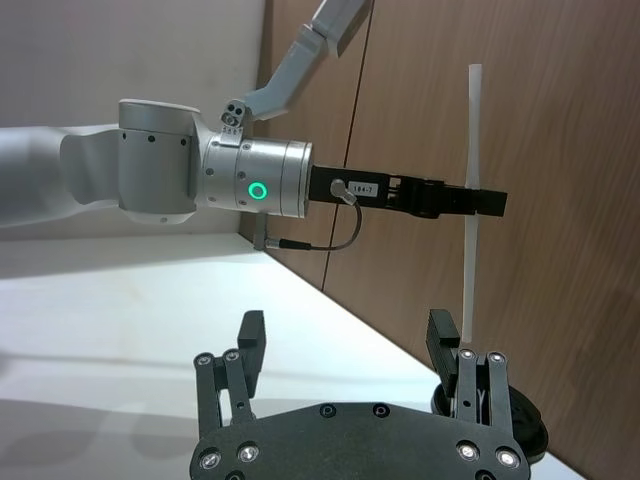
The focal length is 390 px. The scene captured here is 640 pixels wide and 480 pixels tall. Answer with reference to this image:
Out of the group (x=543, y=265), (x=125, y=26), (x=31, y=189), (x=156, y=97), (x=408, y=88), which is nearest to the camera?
(x=31, y=189)

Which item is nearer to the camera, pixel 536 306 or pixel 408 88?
pixel 536 306

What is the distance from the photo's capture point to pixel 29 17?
62.4 centimetres

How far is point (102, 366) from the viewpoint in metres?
0.447

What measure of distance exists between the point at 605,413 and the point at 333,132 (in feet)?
1.772

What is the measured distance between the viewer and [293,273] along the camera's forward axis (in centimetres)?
80.4

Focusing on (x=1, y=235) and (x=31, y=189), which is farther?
(x=1, y=235)

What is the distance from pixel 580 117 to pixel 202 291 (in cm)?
57.1

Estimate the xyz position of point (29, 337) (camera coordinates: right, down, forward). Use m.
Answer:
(-0.359, 0.120, 0.478)

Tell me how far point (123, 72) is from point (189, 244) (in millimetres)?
354

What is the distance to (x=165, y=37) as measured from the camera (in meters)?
0.743

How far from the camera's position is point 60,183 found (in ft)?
0.933

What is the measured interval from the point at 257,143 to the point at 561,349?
1.232 ft

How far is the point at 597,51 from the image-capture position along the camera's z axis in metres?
0.372

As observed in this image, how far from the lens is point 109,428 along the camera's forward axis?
367 millimetres

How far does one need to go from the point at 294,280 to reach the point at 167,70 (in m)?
0.482

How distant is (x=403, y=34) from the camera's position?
556 millimetres

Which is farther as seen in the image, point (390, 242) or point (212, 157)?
point (390, 242)

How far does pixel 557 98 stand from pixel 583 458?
373 mm

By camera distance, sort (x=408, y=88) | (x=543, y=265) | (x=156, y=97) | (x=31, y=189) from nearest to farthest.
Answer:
(x=31, y=189), (x=543, y=265), (x=408, y=88), (x=156, y=97)

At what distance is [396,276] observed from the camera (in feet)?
1.955

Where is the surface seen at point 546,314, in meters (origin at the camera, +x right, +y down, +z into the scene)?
(0.244, 0.081, 0.423)

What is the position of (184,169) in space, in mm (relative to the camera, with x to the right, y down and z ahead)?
(-103, -53, 294)
